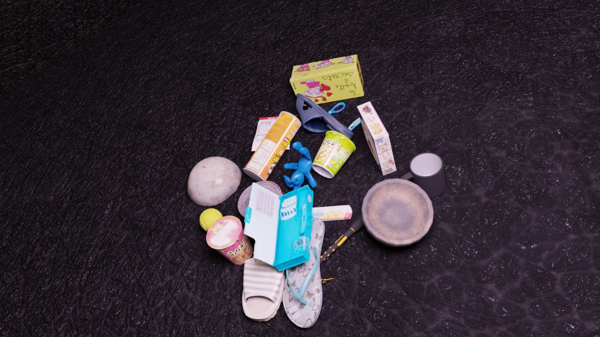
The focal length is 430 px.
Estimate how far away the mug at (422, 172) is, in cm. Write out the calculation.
Edge pixels: (409, 163), (445, 186)
Actual span parallel to the image plane ~ 10.4 cm
Apparent span = sqrt((445 - 409)**2 + (186 - 163)**2) = 43 px
Distance = focal length * actual span / apparent span = 430 * 10.4 / 43 = 104.0 cm
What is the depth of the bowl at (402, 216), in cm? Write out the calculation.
Edge pixels: (361, 212), (433, 212)
Actual span parallel to the image plane ~ 16.9 cm
Apparent span = 433 - 361 = 72 px
Distance = focal length * actual span / apparent span = 430 * 16.9 / 72 = 100.9 cm
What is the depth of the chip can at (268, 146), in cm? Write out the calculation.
Edge pixels: (294, 115), (252, 178)
Actual span parallel to the image plane ~ 22.9 cm
Apparent span = sqrt((294 - 252)**2 + (178 - 115)**2) = 76 px
Distance = focal length * actual span / apparent span = 430 * 22.9 / 76 = 129.6 cm
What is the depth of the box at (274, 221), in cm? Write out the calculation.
Edge pixels: (282, 195), (282, 270)
Actual span parallel to the image plane ~ 18.7 cm
Apparent span = 270 - 195 = 75 px
Distance = focal length * actual span / apparent span = 430 * 18.7 / 75 = 107.2 cm
